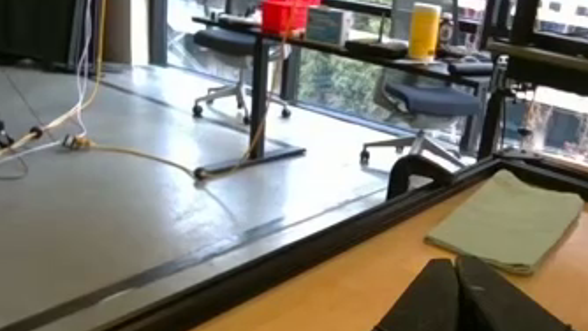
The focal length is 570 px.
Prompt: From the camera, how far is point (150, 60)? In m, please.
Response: 5.24

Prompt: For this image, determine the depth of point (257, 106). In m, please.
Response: 3.28

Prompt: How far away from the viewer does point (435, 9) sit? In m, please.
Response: 2.25

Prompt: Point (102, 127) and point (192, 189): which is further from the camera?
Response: point (102, 127)

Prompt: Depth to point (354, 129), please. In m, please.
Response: 4.10

